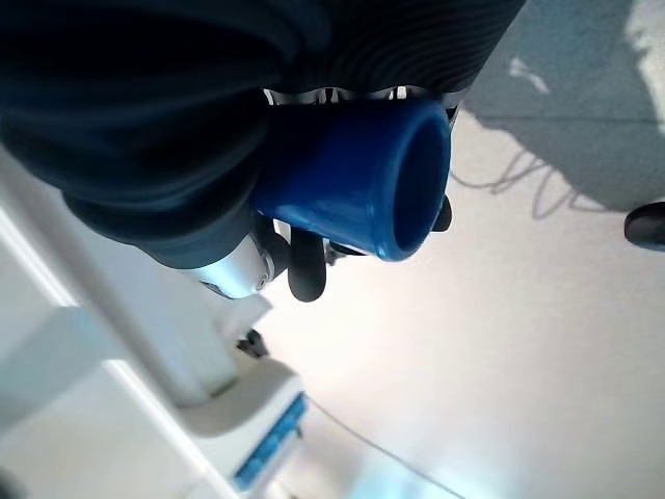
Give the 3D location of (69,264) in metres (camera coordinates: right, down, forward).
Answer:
(-0.117, 0.000, 0.156)

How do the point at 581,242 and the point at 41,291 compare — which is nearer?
the point at 41,291

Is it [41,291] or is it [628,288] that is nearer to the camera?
[41,291]

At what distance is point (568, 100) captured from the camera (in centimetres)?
41.4

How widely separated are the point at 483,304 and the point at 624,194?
29.1cm

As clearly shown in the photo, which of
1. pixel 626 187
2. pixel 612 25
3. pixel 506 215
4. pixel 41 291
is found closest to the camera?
pixel 41 291

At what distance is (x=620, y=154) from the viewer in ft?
1.379

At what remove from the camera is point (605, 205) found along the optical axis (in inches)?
18.26

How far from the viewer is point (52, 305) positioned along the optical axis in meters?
0.156

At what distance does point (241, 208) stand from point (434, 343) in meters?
0.804

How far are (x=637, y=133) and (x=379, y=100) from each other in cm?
50.8

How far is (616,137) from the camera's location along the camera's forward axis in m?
0.412

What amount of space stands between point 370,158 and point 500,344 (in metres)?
0.755

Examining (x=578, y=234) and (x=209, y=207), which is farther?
(x=578, y=234)

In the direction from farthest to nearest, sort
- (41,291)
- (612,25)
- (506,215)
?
(506,215), (612,25), (41,291)

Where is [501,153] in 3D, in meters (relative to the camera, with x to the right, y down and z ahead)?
(0.274, -0.166, 0.489)

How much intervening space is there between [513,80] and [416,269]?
37.0 centimetres

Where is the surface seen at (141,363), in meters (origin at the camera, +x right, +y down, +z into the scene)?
(-0.107, 0.060, 0.202)

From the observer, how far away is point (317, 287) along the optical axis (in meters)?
0.137

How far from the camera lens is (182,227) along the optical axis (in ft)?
0.208

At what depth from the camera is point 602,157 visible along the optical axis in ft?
1.419

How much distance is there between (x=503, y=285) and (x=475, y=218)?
14.7cm

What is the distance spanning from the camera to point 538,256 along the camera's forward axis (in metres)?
0.553
